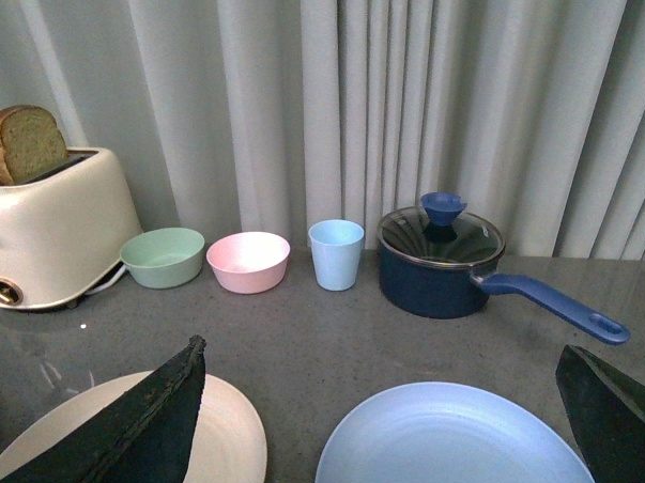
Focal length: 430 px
> Suppose a sheet of paper hides the photo's right half. Would most of the long handle be hidden?
A: yes
B: no
A
> Select false or true: in the wrist camera view, the gripper is to the left of the long handle.
A: true
B: false
A
